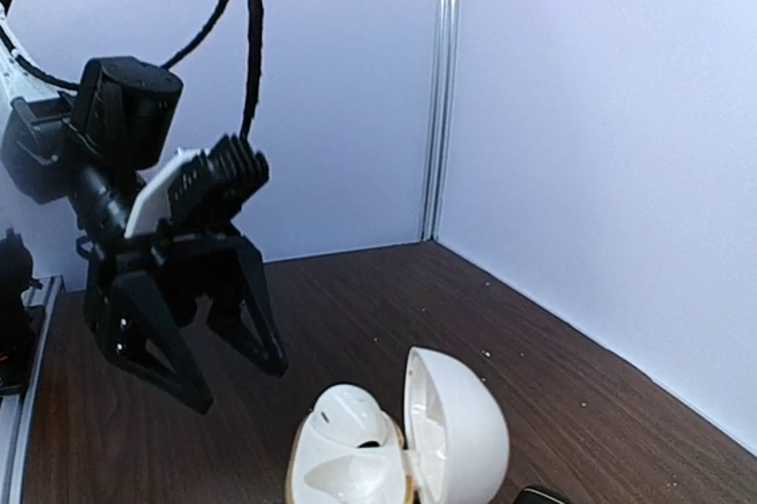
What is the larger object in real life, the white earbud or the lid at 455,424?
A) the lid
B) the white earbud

A

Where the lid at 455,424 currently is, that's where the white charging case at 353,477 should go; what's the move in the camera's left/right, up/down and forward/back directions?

Right 0.018 metres, then up 0.010 metres, then forward 0.001 metres.

